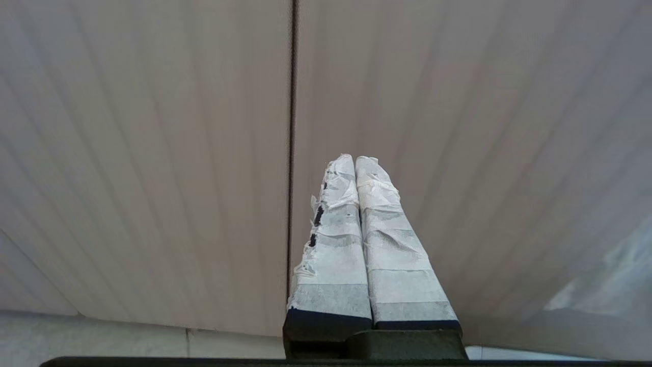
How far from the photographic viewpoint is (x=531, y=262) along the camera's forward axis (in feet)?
1.41

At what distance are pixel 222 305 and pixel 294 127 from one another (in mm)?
406

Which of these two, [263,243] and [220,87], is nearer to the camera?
[220,87]

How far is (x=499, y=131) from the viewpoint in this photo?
29.4 centimetres

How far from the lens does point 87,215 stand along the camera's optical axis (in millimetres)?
419

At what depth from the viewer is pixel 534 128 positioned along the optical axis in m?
0.29

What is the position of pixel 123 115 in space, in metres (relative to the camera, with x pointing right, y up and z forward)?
(-0.193, 0.070, 0.308)

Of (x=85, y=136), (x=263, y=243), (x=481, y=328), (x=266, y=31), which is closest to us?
(x=266, y=31)

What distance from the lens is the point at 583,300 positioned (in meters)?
0.50

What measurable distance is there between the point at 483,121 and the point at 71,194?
464 mm

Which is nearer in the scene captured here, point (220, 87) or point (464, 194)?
point (220, 87)

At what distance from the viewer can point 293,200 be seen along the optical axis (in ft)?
1.23

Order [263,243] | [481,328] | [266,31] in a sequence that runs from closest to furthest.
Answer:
[266,31] < [263,243] < [481,328]

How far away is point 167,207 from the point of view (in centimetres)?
39.7

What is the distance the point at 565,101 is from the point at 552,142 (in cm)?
4.3

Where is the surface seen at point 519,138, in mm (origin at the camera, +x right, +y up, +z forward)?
(176, 46, 298)

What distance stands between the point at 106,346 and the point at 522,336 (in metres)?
0.79

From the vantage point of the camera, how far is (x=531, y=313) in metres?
0.53

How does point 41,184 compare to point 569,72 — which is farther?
point 41,184

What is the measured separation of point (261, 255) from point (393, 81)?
29.8cm

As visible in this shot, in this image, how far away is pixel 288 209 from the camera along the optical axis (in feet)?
1.27

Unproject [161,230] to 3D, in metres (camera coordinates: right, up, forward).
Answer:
(-0.217, -0.053, 0.429)

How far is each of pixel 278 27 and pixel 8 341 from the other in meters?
0.83
